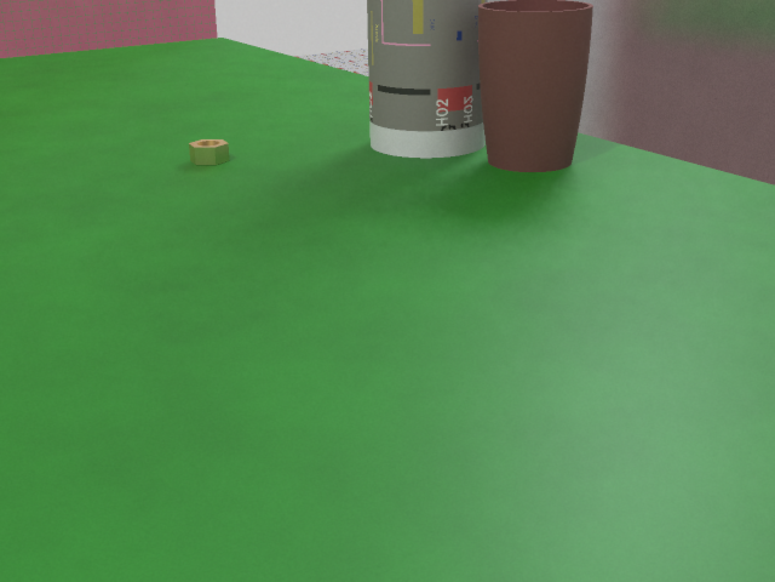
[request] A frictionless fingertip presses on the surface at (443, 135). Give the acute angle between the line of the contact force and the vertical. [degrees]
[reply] 89
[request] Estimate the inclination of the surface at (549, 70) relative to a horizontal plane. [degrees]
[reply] 87
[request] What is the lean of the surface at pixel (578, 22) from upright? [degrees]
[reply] 1
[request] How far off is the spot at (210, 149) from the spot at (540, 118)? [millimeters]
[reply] 179
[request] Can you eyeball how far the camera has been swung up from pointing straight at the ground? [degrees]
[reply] 68
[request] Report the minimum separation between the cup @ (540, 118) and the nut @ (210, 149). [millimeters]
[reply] 141
